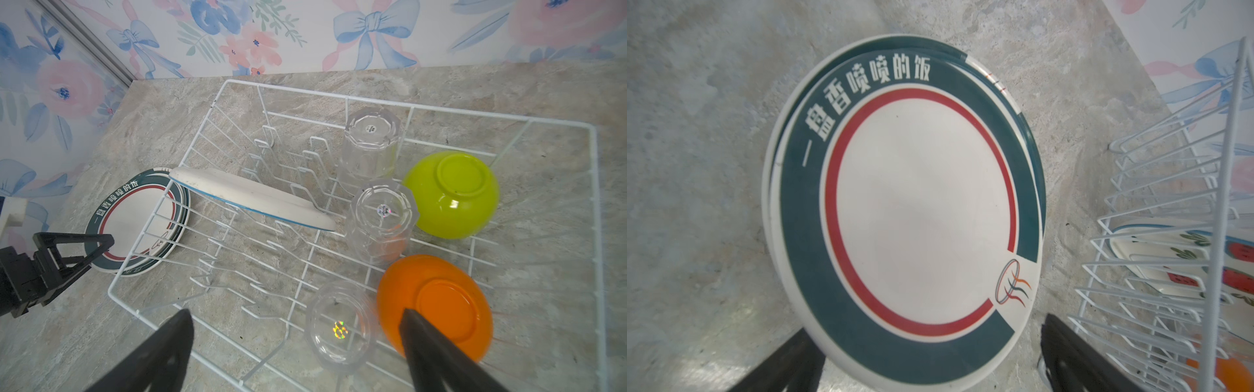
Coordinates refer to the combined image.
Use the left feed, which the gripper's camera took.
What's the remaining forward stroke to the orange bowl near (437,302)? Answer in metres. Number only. 0.085
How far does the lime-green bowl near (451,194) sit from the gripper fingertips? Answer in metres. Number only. 0.238
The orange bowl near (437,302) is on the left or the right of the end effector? right
